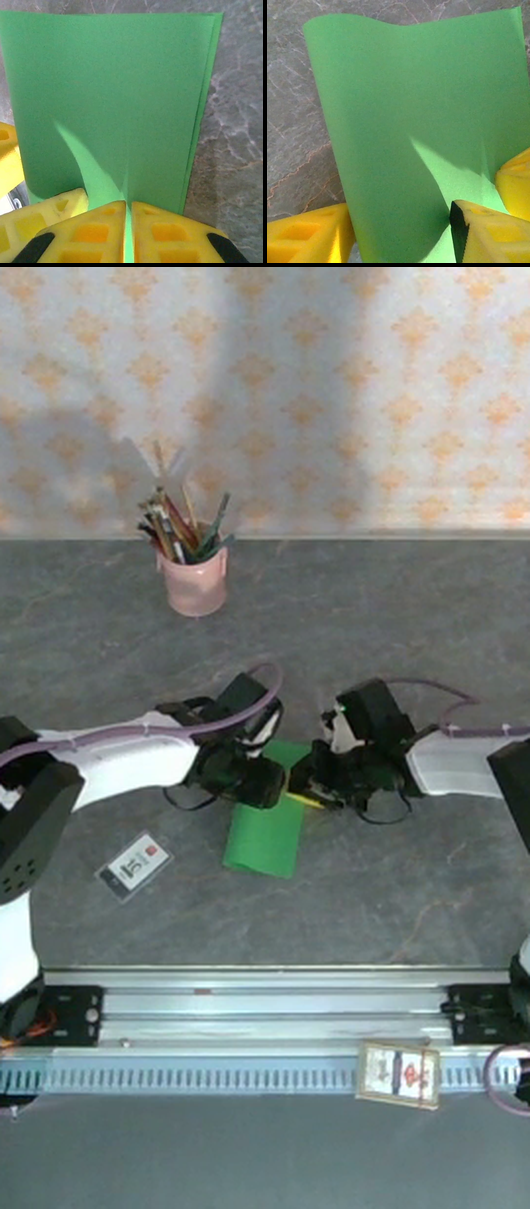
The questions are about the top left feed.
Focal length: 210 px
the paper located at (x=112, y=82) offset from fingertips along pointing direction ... 0.2 in.
